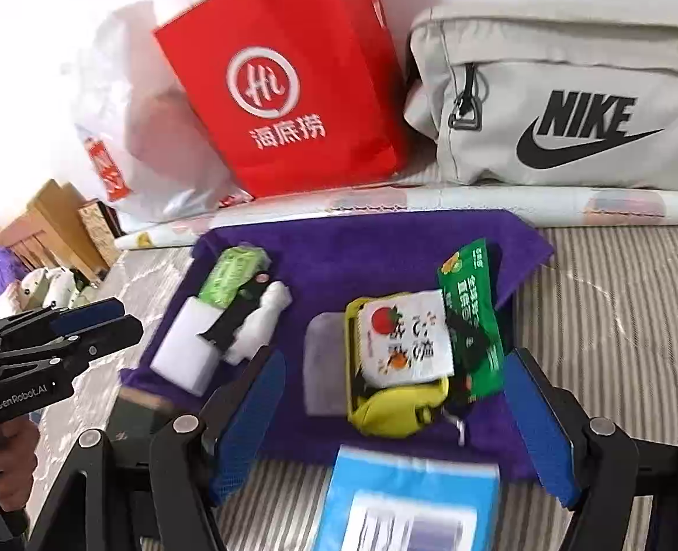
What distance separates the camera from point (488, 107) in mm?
275

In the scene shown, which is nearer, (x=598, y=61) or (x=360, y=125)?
(x=598, y=61)

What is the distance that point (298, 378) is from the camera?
11.14 inches

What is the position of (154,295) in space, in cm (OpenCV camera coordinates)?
(-25.6, 2.9, 45.2)

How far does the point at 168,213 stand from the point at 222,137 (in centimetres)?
13.7

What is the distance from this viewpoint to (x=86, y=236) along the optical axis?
86.2 centimetres

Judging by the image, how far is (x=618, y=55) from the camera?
0.641 feet

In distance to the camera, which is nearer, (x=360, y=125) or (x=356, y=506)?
(x=356, y=506)

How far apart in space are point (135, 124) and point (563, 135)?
1.568ft

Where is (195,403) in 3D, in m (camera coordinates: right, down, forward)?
(-0.126, 0.109, 0.279)

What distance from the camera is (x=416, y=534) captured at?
0.141m

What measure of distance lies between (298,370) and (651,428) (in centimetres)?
27.4

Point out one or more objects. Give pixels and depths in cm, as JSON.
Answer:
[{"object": "yellow pouch", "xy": [387, 410], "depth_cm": 21.7}, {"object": "white sachet", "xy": [408, 337], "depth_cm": 24.0}, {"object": "rolled sheet", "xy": [563, 206], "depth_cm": 26.5}, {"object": "striped bed", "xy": [650, 329], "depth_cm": 19.8}, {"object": "purple towel", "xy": [387, 241], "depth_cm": 32.6}]

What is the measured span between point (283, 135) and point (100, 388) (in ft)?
1.304

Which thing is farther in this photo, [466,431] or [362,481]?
[466,431]

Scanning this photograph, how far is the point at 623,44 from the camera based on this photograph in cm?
18.9

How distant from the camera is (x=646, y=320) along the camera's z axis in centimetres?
20.4

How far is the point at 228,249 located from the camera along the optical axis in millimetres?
388
